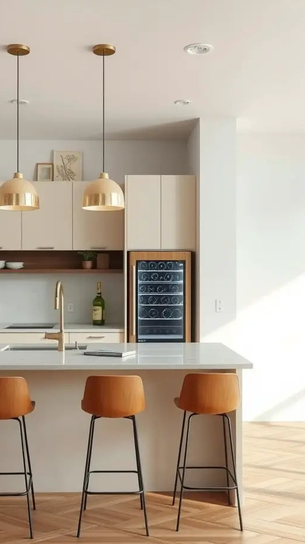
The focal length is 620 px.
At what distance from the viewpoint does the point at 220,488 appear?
3.52 meters

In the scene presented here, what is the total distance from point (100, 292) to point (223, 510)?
2989 mm

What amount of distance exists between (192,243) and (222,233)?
0.31m

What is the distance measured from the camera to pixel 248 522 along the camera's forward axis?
3.61m

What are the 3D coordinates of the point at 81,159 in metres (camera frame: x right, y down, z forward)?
(-0.74, -1.15, 6.43)

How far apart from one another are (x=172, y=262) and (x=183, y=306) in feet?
1.41

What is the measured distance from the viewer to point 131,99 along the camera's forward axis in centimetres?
509

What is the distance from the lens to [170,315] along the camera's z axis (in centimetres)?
586

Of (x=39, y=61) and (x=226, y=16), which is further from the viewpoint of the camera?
(x=39, y=61)

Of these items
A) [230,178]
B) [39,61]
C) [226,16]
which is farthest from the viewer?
[230,178]

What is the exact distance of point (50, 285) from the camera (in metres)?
6.53

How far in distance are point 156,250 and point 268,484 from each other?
2428 millimetres

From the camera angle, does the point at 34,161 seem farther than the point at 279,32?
Yes

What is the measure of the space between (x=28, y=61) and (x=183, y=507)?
310cm

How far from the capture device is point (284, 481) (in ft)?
14.5

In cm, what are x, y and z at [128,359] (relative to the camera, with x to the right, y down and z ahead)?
(-14, 53, 379)

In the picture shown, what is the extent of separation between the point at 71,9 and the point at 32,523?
289cm

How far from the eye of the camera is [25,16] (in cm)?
358

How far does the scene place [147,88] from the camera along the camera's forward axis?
4.83 meters

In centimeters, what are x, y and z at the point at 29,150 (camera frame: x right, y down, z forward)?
(-128, -125, 647)

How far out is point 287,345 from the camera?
6.34 meters

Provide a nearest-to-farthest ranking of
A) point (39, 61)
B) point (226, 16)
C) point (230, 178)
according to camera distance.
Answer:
point (226, 16) → point (39, 61) → point (230, 178)
